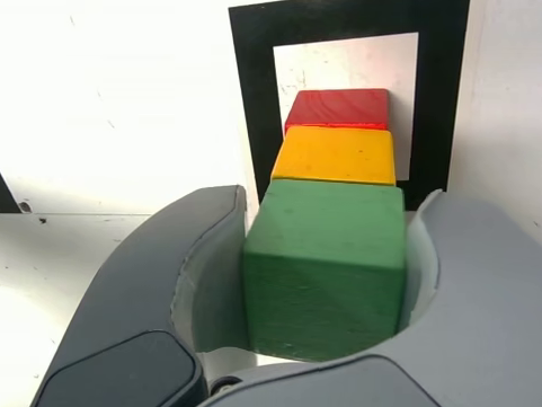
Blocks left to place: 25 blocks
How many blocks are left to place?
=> There are 25 blocks left to place.
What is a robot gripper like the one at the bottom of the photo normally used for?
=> It is normally used for grasping and moving objects.
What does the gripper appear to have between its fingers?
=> There is a green block between the gripper's fingers.
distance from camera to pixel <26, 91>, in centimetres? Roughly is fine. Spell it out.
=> Twenty-four centimetres
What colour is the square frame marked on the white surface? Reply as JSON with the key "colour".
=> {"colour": "black"}
